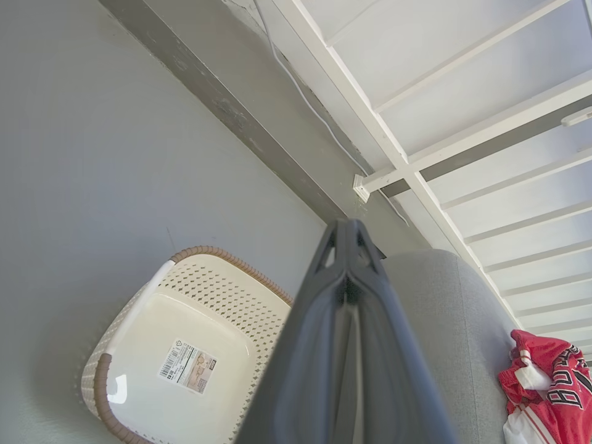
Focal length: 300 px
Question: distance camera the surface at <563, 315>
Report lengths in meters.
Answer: Roughly 1.245 m.

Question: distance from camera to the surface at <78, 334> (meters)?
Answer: I'd estimate 0.408 m.

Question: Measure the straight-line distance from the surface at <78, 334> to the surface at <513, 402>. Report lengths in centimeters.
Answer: Close to 66.9 cm.

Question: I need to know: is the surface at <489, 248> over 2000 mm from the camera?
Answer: no

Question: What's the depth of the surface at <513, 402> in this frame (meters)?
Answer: The surface at <513, 402> sits about 0.471 m away.

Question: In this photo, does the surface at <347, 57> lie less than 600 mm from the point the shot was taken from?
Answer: no

